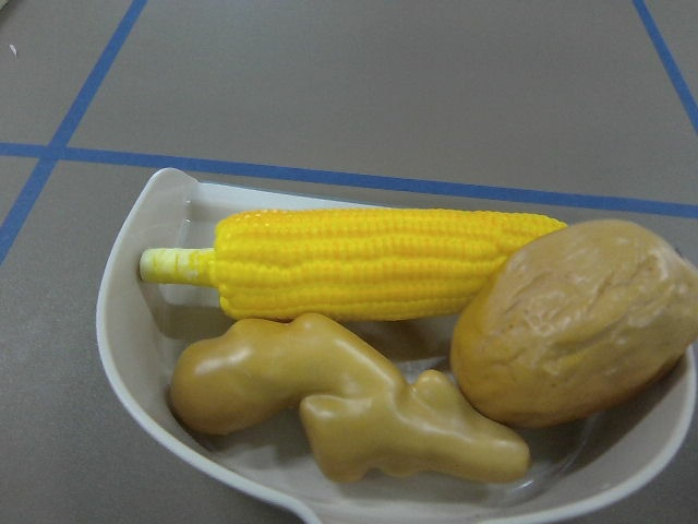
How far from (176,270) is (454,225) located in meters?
0.114

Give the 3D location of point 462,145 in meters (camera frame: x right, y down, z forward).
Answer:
(0.069, -0.073, 0.310)

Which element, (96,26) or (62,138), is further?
(96,26)

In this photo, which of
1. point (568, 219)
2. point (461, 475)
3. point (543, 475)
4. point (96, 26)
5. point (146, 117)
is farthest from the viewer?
point (96, 26)

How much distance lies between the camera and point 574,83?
13.84 inches

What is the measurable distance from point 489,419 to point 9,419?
190 mm

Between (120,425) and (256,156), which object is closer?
(120,425)

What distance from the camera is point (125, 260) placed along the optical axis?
210mm

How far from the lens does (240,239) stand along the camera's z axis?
195 mm

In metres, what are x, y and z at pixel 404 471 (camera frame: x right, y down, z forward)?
(0.020, 0.074, 0.183)

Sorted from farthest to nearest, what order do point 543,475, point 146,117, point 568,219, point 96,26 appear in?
point 96,26, point 146,117, point 568,219, point 543,475

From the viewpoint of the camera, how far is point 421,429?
17.6cm

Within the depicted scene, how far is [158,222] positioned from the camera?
0.784ft

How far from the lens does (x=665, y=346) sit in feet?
0.551

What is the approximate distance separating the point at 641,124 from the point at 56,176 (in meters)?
0.359

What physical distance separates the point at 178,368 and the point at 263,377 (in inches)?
1.37

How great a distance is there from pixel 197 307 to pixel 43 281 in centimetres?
7.8

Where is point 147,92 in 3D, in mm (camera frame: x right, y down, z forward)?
(-128, -110, 322)

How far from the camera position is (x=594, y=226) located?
0.592 ft

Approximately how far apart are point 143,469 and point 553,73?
349mm

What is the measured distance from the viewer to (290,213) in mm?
207

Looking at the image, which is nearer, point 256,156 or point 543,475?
point 543,475

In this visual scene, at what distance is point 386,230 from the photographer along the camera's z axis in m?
0.199
